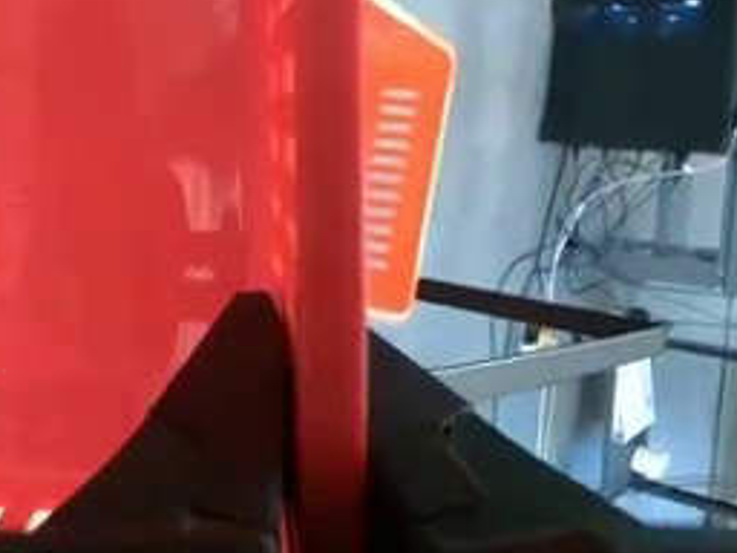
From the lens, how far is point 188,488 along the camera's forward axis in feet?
0.209

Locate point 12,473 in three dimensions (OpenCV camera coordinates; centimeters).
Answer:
(-7.9, 4.5, 20.2)

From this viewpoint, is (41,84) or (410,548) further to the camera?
(41,84)

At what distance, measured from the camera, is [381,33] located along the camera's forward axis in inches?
14.88

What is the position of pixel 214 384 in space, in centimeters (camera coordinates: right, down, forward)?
(-1.3, 0.9, 8.1)

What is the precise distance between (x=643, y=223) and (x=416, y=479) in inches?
128.20

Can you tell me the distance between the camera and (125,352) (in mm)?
200

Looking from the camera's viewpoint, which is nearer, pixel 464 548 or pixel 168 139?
pixel 464 548

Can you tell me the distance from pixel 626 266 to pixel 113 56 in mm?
3101

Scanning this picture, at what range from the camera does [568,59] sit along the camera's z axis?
111.80 inches

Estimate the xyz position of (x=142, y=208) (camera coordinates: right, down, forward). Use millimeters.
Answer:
(-48, -14, 194)

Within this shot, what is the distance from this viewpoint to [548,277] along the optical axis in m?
3.049

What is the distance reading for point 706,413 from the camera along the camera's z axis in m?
4.215

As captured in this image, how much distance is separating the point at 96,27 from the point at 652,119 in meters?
2.716

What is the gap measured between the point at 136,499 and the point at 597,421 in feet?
11.102

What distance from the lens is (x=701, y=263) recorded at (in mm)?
3129

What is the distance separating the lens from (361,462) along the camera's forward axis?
72mm

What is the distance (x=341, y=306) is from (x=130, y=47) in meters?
0.131

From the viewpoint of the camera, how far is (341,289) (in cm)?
7.5

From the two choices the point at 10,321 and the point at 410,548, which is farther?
the point at 10,321

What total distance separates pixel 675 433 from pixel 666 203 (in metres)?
1.089
